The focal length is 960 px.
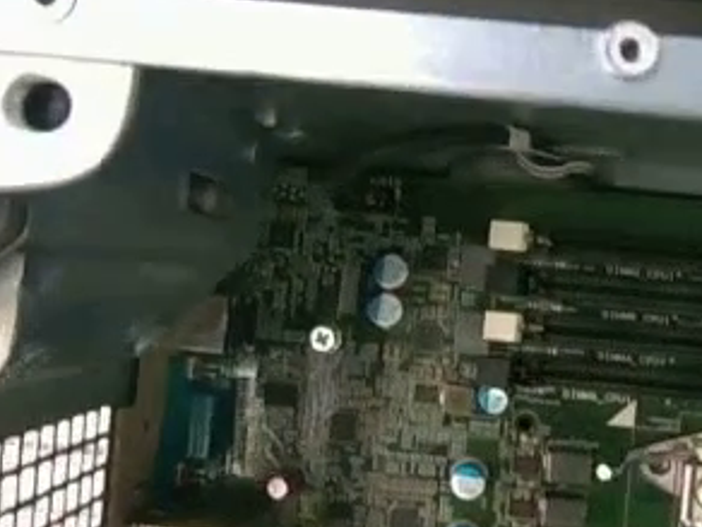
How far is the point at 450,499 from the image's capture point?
0.739ft

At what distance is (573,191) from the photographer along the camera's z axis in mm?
216

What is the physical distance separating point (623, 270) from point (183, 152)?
0.122 m

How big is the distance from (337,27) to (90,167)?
0.025 metres

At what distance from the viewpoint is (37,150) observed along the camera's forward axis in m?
0.087

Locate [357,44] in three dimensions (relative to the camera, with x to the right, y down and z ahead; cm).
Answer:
(0.1, -1.9, 8.1)

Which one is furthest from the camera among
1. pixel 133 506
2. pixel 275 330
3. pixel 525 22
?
pixel 275 330

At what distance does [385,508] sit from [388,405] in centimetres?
2.4

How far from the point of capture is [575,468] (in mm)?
219

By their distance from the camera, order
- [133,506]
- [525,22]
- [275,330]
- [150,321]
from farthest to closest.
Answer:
[275,330] > [133,506] > [150,321] > [525,22]

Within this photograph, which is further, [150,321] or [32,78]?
[150,321]

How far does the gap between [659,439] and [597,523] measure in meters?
0.025

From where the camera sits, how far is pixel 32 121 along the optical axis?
0.291 ft

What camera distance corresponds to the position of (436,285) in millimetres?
226

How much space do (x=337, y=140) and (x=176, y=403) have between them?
7.6 centimetres

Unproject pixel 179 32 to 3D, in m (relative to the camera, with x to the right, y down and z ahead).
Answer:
(-0.014, -0.020, 0.083)

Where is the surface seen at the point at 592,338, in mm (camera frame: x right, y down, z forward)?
(57, 18, 220)

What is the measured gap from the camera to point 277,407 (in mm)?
231

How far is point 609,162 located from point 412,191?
0.050m

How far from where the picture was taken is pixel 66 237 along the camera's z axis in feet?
0.362

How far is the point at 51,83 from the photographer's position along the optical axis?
0.087 meters

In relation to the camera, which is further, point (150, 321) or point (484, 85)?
point (150, 321)

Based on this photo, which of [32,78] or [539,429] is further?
[539,429]
